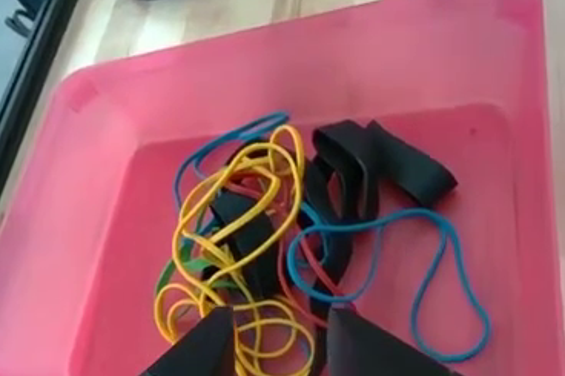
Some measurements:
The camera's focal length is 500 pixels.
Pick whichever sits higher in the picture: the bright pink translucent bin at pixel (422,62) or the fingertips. the bright pink translucent bin at pixel (422,62)
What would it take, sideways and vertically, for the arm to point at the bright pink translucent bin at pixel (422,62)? right by 7.7 centimeters; up by 5.6 centimeters
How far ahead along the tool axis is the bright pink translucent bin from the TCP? 15.2 centimeters
